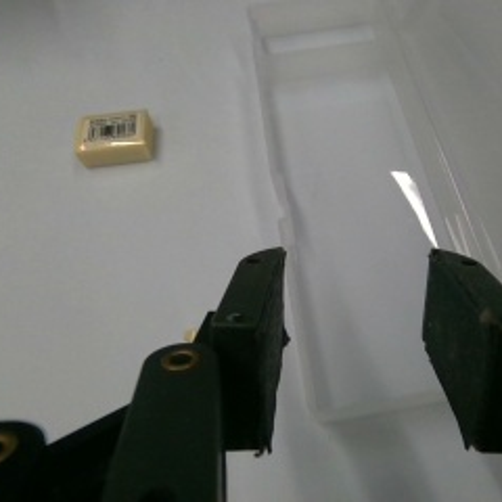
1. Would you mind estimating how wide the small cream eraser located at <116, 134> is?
34 mm
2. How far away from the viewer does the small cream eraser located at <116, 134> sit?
208 mm
